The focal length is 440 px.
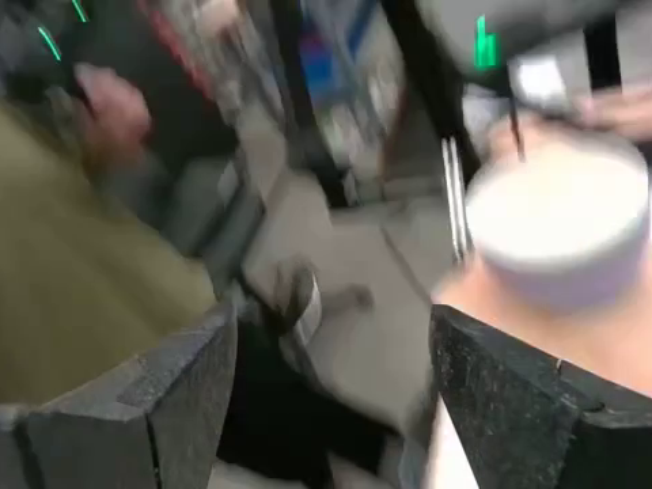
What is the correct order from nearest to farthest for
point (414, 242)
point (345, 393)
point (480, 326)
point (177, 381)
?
point (177, 381) → point (480, 326) → point (345, 393) → point (414, 242)

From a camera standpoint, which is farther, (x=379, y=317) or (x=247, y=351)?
(x=379, y=317)

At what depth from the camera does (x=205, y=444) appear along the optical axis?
7.7 cm

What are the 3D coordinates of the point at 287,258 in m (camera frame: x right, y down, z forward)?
(-0.196, 0.071, 2.164)

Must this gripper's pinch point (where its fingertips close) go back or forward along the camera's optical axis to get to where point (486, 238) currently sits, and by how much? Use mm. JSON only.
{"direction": "forward", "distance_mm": 303}

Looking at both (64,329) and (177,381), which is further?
(64,329)

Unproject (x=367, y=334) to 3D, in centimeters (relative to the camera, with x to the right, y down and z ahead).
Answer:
(15.8, 35.4, 172.4)

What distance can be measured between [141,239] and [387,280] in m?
1.279

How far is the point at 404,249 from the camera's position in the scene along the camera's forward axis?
1895 millimetres

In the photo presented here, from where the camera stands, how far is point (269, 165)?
308.7cm

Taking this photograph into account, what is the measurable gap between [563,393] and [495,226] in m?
0.374

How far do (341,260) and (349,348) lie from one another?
474mm

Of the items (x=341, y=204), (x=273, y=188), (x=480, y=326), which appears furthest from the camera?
(x=273, y=188)

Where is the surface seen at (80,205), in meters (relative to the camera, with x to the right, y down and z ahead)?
(-0.364, -0.058, 0.622)

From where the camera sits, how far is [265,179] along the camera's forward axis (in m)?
2.971

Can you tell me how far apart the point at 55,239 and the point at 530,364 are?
668 mm

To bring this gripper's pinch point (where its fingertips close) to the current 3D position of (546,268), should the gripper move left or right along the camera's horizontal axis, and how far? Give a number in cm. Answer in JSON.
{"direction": "right", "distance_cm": 18.8}

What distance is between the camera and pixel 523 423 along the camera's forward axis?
0.229 ft

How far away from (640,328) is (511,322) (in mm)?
111

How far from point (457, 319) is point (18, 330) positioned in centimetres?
66.0

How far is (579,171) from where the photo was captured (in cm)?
40.9

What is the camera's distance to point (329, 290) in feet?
6.504

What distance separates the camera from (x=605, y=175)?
392 mm

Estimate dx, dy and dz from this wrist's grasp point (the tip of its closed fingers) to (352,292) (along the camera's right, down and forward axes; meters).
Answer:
(0.108, 0.189, 1.790)

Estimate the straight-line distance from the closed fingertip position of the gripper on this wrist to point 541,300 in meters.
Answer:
0.439

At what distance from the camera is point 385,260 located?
1919 mm
